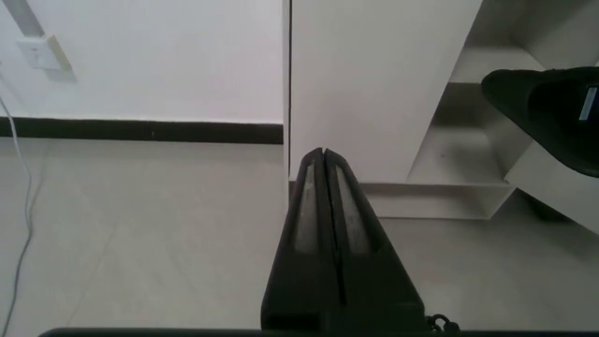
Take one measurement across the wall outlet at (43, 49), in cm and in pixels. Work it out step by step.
Real span ≈ 6.3 cm
Edge pixels: (43, 36), (43, 68)
Apparent span = 68 − 36 = 32 px
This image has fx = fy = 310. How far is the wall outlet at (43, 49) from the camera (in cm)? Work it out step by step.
Depth = focal length × real span / apparent span = 310 × 6.3 / 32 = 61.0 cm
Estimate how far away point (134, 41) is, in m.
0.580
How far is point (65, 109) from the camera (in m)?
0.682
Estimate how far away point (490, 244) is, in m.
0.616
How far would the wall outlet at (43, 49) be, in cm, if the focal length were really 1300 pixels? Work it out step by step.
Depth = focal length × real span / apparent span = 1300 × 6.3 / 32 = 255.9 cm
